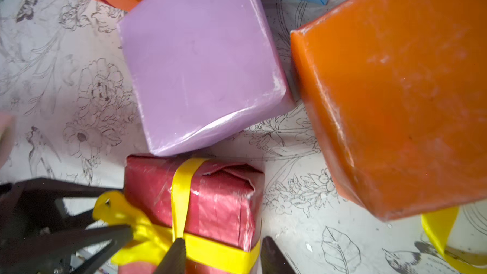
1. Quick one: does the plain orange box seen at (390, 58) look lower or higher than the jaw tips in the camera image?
higher
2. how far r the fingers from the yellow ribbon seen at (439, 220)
about 19.3 cm
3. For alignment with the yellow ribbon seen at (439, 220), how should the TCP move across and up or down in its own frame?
right: 18.3 cm; down: 3.5 cm
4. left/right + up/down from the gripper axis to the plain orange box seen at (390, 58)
right: 9.7 cm; up: 8.2 cm
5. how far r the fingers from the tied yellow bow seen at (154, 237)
about 9.9 cm
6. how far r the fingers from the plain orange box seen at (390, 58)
about 13.9 cm
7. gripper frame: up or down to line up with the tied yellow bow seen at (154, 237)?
down
